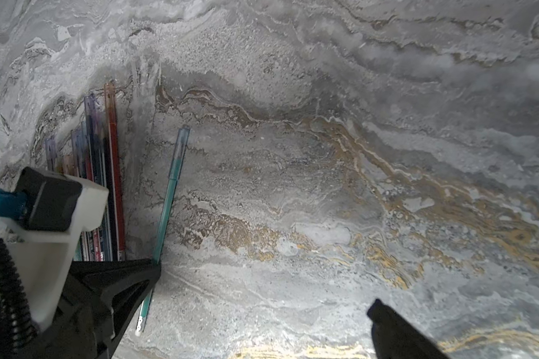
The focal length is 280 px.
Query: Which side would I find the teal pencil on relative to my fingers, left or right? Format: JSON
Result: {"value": "left"}
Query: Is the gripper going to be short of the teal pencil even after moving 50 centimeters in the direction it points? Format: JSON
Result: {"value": false}
